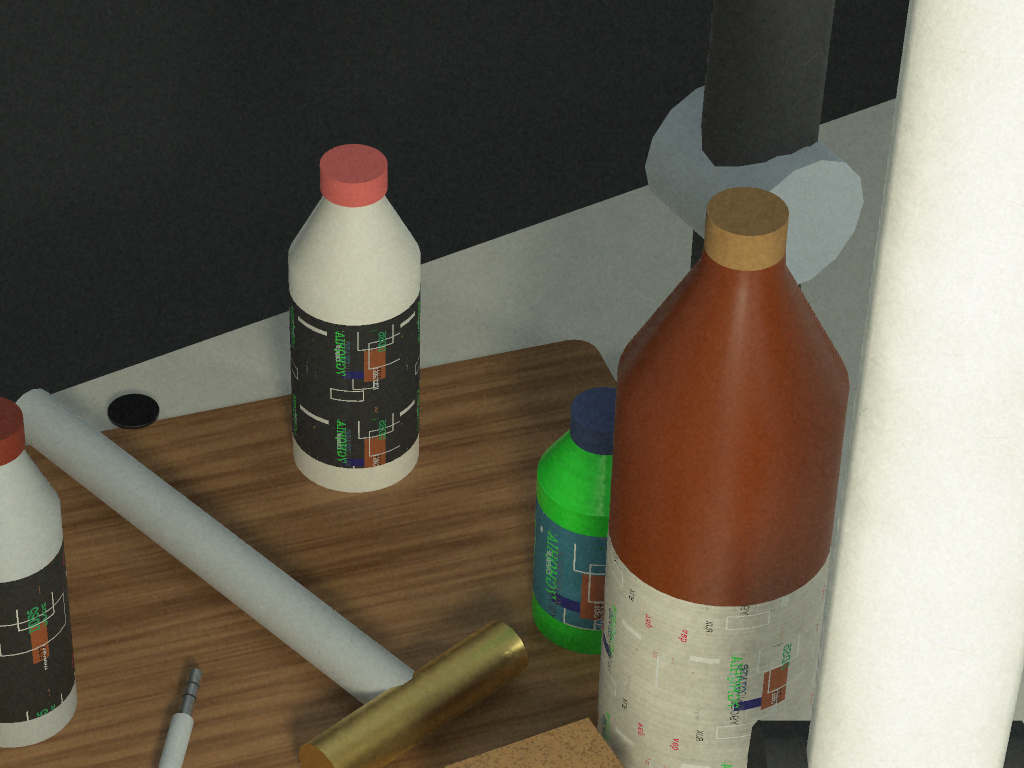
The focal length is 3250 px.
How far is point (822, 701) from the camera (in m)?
1.04
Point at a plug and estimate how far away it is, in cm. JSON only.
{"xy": [181, 724], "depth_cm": 139.3}
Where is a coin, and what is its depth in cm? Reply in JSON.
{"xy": [133, 411], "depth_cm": 156.4}
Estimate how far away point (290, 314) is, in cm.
148.6
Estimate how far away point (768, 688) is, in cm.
128.2
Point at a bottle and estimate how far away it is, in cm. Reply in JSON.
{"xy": [354, 330], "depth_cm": 146.3}
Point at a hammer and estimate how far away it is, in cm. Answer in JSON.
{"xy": [285, 604], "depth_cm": 143.1}
